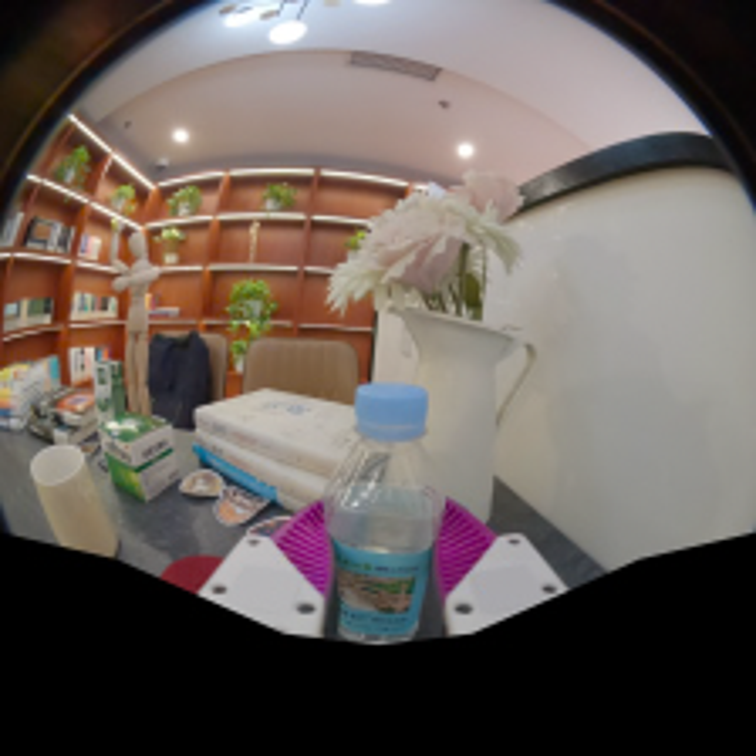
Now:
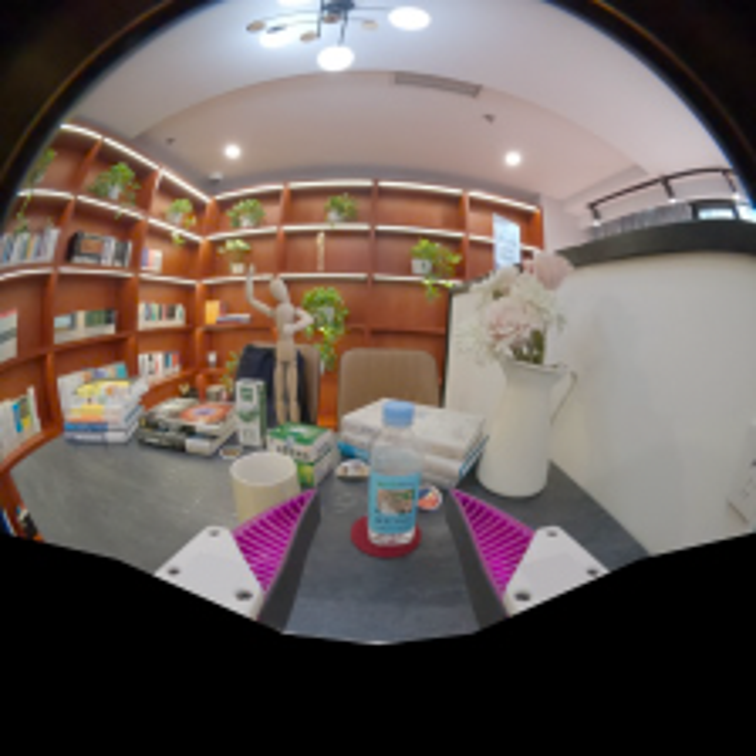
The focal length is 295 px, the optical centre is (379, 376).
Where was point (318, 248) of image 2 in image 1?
[252, 238]
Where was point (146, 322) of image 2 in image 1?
[79, 313]
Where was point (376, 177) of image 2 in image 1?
[318, 165]
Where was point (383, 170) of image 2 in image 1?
[326, 158]
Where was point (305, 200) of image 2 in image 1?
[244, 188]
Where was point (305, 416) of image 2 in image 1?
hidden
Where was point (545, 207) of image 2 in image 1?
hidden
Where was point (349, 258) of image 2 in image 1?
[282, 249]
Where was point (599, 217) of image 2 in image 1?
hidden
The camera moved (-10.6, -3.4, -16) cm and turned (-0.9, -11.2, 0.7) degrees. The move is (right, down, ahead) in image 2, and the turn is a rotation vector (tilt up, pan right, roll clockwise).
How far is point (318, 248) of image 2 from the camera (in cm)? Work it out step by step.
Same point in image 1: (252, 238)
Lens distortion: too large to triangulate
Depth ~ 228.6 cm
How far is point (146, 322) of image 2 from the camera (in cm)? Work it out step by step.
Same point in image 1: (79, 313)
Lens distortion: too large to triangulate
Depth ~ 168.1 cm
